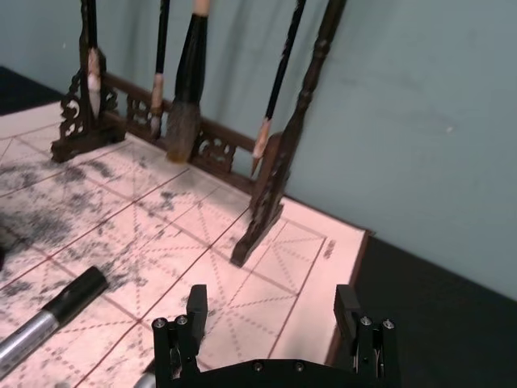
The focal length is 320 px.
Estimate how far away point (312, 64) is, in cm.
24.9
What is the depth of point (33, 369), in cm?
20.3
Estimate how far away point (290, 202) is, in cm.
42.8
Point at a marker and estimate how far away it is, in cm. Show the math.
Pixel: (48, 320)
Endpoints: (39, 312), (55, 331)
Size in the image = √((55 - 39)² + (331 - 312)²) = 25 px
True size ≈ 1.7 cm
Depth = focal length · true size / size in the image = 320 · 1.7 / 25 = 21.8 cm
